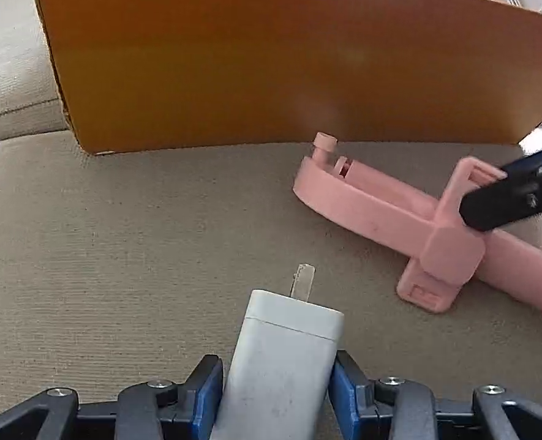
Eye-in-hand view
Let me know the depth of the beige sofa cushion at <62, 244>. Answer: Roughly 8.1 inches
Please tell me the depth of the white charger at <276, 379> as seen from the camera. Answer: Roughly 4.9 inches
Along the viewing direction, how far away is the orange box at <307, 54>? Answer: Roughly 7.5 inches
